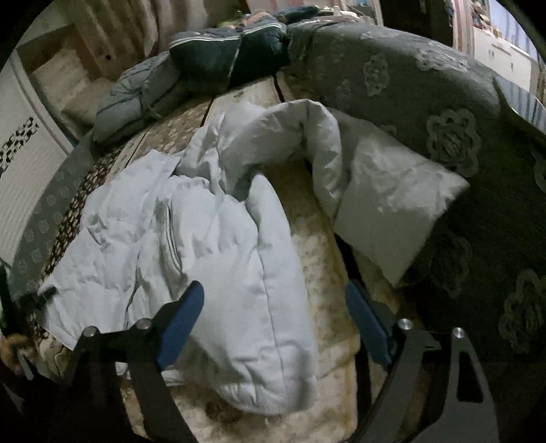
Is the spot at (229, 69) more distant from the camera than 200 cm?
no
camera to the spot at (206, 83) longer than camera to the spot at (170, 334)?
yes
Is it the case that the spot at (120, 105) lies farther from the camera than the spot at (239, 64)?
yes
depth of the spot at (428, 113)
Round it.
Its depth is about 16 cm.
